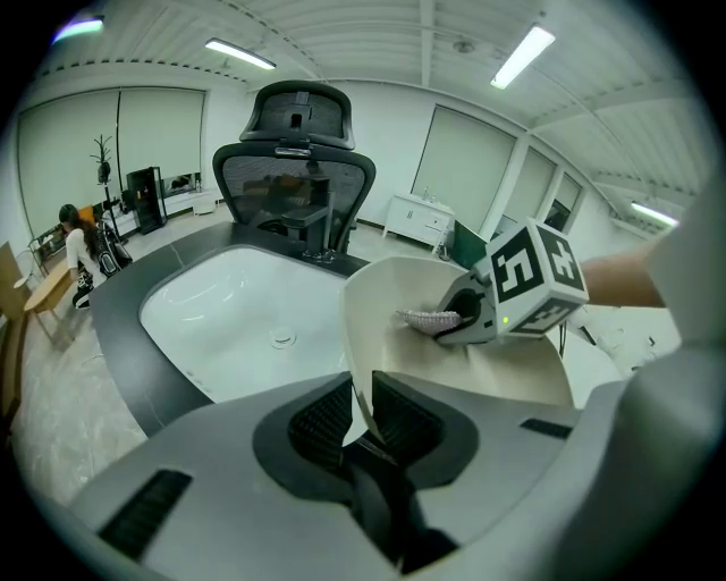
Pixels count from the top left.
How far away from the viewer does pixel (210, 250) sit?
33.6 cm
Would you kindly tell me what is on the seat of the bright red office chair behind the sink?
The office chair behind the sink is black rather than red, and its seat can't be clearly seen from here.
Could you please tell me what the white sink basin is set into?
The white basin is set into a dark countertop.
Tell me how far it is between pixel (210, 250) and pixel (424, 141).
354.0 cm
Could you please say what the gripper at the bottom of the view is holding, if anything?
It is holding a curved, cream-coloured object by its edge.
